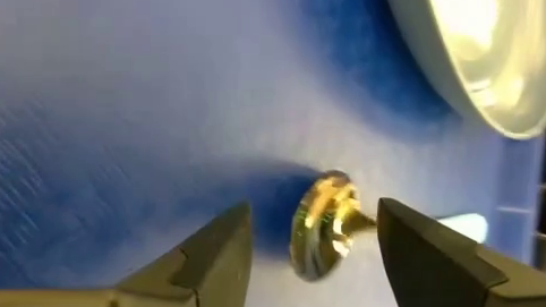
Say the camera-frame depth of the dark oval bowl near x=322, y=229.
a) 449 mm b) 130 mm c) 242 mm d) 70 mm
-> b
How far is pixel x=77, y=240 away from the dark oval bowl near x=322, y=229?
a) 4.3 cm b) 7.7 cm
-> b
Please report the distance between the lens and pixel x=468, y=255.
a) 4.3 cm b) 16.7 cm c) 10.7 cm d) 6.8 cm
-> d
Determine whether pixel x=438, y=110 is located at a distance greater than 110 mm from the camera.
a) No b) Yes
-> b
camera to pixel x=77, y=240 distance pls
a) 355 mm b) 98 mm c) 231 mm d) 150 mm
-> b
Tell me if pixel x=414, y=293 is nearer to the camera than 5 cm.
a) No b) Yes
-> a
